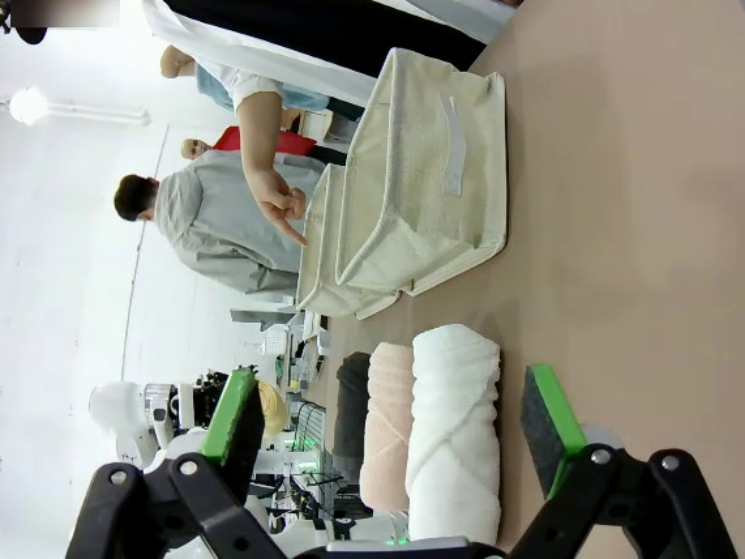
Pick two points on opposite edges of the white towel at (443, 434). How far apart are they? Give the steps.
Real span ≈ 7.7 cm
Endpoints: (411, 434), (495, 434)
Apparent span = 495 - 411 = 84 px
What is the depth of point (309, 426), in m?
2.447
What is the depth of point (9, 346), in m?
3.393
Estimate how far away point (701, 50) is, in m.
0.250
